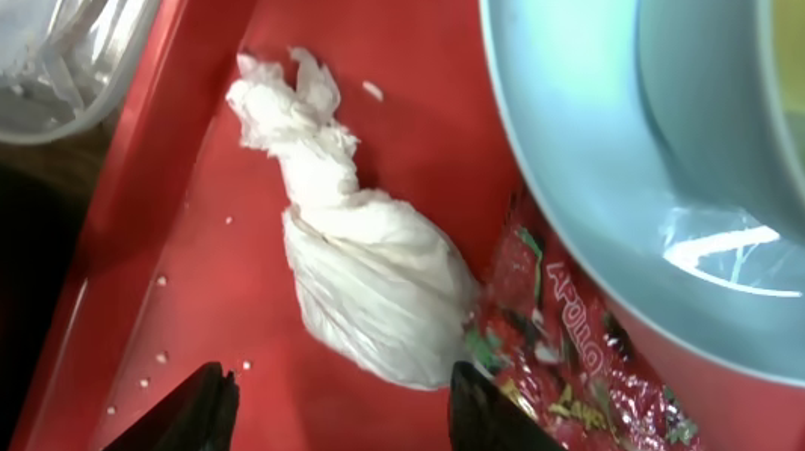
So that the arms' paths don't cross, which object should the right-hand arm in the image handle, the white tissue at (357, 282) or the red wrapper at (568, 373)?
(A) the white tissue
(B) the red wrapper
B
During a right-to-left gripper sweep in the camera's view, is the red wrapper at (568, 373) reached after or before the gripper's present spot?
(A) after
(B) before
B
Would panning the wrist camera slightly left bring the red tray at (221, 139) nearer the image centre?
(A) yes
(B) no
A
